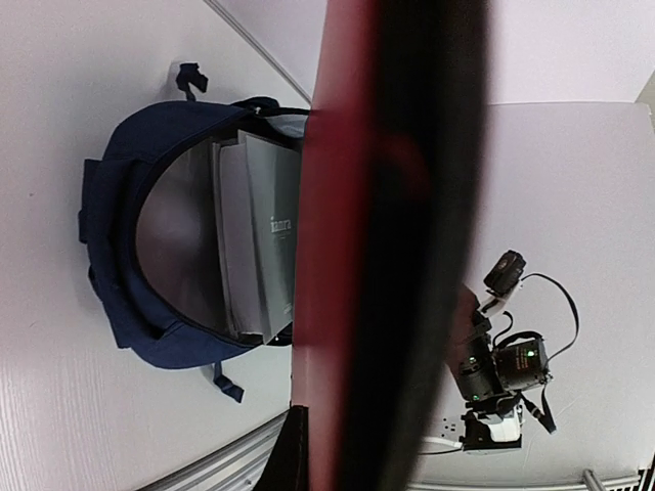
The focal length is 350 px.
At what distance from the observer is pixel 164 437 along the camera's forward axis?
1.178ft

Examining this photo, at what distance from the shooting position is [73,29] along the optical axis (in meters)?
0.26

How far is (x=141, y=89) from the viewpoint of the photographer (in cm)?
35.9

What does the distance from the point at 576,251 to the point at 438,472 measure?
679mm

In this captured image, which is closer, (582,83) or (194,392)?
(194,392)

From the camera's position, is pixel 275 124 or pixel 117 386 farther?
pixel 275 124

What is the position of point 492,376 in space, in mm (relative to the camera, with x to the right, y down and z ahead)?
(218, 173, 377)

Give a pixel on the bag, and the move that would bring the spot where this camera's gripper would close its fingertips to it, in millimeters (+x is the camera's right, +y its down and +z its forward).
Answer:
(113, 235), offset (-145, -54, 123)

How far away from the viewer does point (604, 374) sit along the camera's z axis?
2.049ft

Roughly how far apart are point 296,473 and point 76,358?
322mm

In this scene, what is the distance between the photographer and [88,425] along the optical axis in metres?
0.27

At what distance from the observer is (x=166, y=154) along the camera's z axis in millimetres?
230

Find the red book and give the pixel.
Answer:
[338,256]

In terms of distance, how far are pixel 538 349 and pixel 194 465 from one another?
470mm

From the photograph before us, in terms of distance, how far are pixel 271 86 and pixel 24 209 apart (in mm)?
529

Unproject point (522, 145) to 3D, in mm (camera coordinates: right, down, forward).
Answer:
(541, -248, 796)

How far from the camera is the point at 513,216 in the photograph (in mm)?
788

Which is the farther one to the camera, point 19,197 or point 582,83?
point 582,83

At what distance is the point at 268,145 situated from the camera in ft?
1.26
